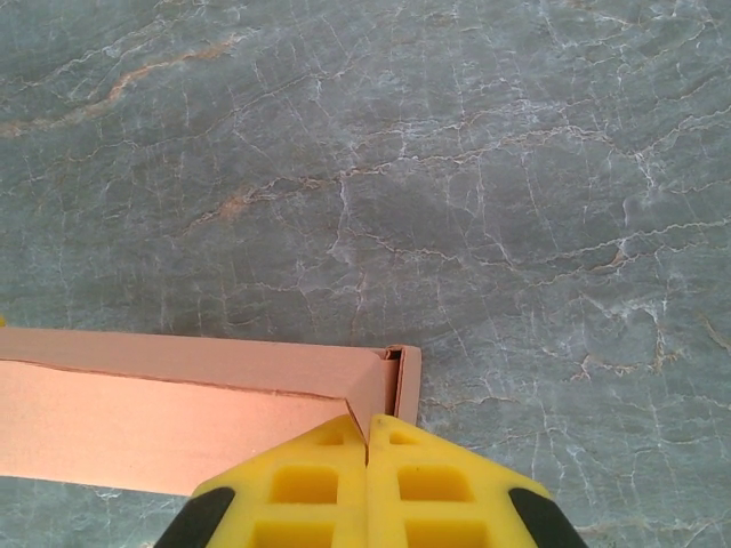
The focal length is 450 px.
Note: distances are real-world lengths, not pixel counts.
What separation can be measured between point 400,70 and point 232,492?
0.232 meters

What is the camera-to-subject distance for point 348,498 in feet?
0.203

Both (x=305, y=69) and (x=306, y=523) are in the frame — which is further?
(x=305, y=69)

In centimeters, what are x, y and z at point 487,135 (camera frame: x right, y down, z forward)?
(6.0, -6.9, 22.8)

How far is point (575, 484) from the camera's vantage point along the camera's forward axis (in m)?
0.191

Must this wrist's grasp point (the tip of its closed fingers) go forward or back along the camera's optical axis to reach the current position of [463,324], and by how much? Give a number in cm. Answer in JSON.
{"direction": "forward", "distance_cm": 11.9}

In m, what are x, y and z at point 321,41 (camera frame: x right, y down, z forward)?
(-0.028, -0.131, 0.254)

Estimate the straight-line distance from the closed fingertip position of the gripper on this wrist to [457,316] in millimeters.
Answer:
127

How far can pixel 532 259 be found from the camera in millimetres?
212

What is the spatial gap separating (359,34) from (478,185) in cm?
11.3

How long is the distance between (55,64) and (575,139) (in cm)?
31.7

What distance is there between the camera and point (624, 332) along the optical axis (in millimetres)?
200

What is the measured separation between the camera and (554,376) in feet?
0.660

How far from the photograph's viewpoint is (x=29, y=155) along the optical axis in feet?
0.894

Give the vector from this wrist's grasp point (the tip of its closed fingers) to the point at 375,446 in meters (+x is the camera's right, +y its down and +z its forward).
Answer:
(0.001, -0.005, -0.017)

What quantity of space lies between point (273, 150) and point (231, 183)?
0.097 ft

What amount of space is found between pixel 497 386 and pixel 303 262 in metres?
0.112

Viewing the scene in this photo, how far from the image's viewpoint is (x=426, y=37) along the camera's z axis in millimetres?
244

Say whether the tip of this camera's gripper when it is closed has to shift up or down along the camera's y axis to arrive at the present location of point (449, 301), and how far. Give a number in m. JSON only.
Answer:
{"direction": "up", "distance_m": 0.020}

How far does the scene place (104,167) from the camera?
26.2 cm

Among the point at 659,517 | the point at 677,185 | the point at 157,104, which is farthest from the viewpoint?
the point at 157,104

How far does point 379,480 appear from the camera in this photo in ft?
0.216

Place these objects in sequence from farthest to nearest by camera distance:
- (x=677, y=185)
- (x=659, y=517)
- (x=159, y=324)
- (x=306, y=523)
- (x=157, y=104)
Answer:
(x=157, y=104)
(x=159, y=324)
(x=677, y=185)
(x=659, y=517)
(x=306, y=523)

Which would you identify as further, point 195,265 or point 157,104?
point 157,104

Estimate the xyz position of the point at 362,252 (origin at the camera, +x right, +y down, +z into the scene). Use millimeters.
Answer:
(-4, -9, 227)

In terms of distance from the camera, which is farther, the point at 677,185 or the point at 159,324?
the point at 159,324

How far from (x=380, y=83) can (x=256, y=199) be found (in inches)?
3.64
